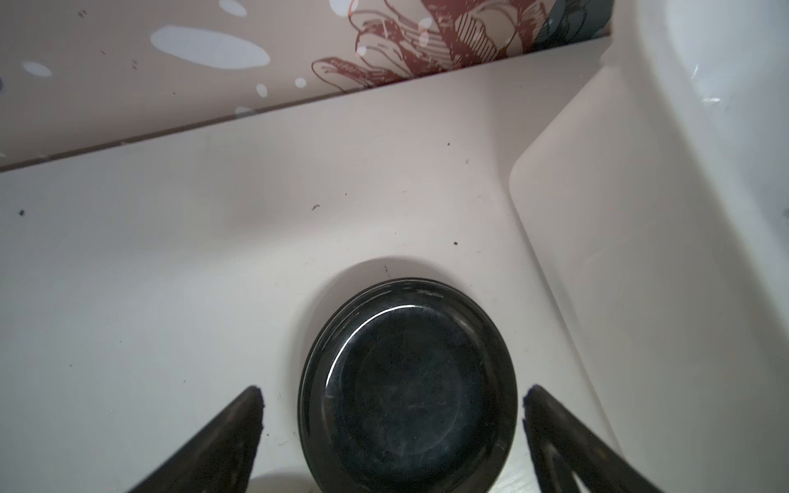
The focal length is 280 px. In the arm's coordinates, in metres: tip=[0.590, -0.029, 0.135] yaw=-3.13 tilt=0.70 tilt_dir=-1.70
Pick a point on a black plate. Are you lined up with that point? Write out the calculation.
Black plate: at (409, 392)
Spot straight below the gripper: (372, 352)
Offset right in the picture ≈ 0.028 m
Offset up in the picture ≈ -0.026 m
Picture right, in the arm's axes = (cos(yaw), sin(yaw)) = (cos(-3.13), sin(-3.13)) = (-1.000, -0.012)
Picture up, in the arm's axes = (-sin(yaw), cos(yaw)) = (0.012, -1.000)
Move = offset right * picture right + offset up * picture up = 0.028 * (-1.000, -0.012) + (-0.026) * (0.012, -1.000) = (-0.028, 0.026) m
Goal = tip + move = (0.590, -0.029) + (-0.028, 0.026) = (0.562, -0.003) m
Length of the move = sqrt((-0.028)^2 + 0.026^2) = 0.038 m
Lined up (within 0.02 m)? 0.038 >= 0.02, so no
